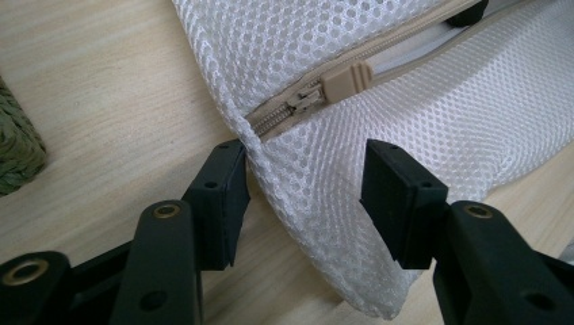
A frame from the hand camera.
The estimated depth of the beige zipper near [284, 113] from the camera is ninety-seven millimetres.
Weighing the point at [410, 75] against the point at [191, 310] for camera distance, the nearer is the point at [191, 310].
The point at [73, 159] has a depth from the camera of one hundred millimetres.
The depth of the point at [282, 225] is one hundred six millimetres.
The vector from the point at [431, 259] to the beige zipper near [284, 113] has a length of sixty-one millimetres.
